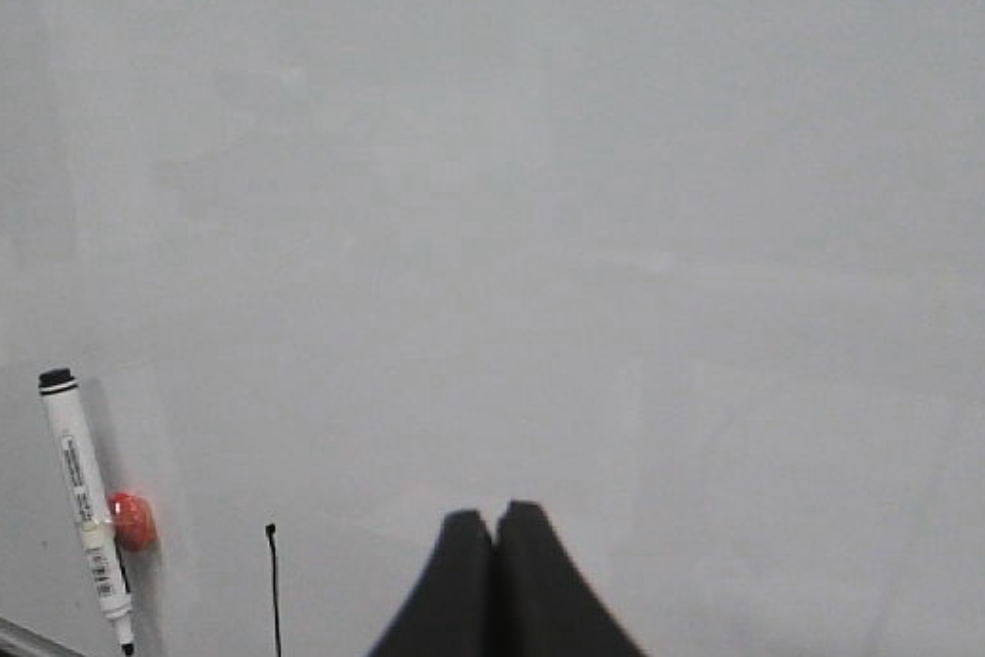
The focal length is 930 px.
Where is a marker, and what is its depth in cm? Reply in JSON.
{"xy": [59, 390], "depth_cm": 40.2}
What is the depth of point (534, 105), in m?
0.277
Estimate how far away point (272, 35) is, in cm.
32.6
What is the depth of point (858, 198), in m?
0.232
